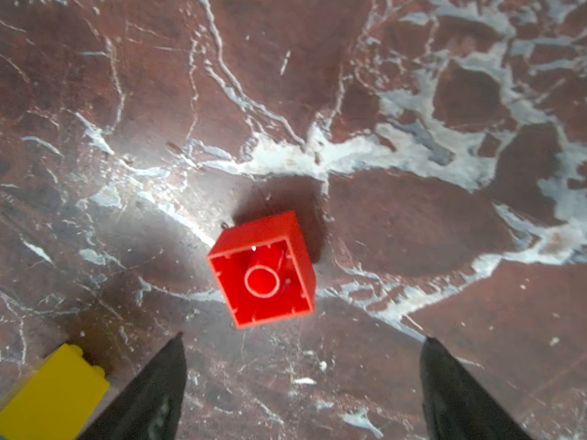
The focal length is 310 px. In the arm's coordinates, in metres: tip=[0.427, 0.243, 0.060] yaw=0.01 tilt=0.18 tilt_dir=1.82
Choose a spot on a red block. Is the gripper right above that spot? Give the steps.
Red block: at (260, 263)
Going straight down, the gripper lands at: (305, 303)
Error right in the image ≈ -0.017 m
Error up in the image ≈ 0.014 m
Image right, in the arm's axes = (cos(yaw), sin(yaw)) = (cos(0.01), sin(0.01)) = (1.000, 0.010)
Image up, in the arm's axes = (-sin(yaw), cos(yaw)) = (-0.010, 1.000)
Move = error right × image right + error up × image up = -0.017 × (1.000, 0.010) + 0.014 × (-0.010, 1.000) = (-0.017, 0.014) m
Target = tip + move = (0.427, 0.243) + (-0.017, 0.014) = (0.410, 0.257) m
Distance to move = √((-0.017)² + 0.014²) = 0.022 m
Lined up (within 0.02 m)? 0.022 ≥ 0.02, so no
